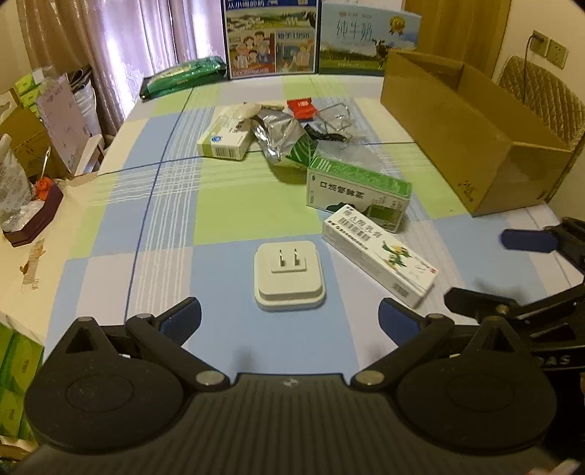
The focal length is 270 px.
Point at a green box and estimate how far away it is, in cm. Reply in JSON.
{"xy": [336, 183], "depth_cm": 28.9}
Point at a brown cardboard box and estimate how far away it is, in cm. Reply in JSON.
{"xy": [496, 154], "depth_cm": 25.0}
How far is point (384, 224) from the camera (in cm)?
30.0
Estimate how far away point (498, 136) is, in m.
0.239
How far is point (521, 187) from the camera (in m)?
0.287
